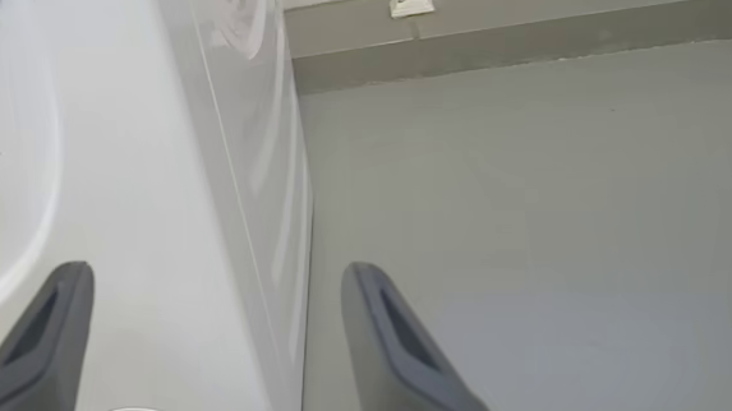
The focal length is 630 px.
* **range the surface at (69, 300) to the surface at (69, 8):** 22.6cm.
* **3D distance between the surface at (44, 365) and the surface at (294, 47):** 102.1cm.
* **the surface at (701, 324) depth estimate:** 64.5cm.
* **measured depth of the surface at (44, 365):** 6.7cm.
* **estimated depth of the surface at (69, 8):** 25.8cm.
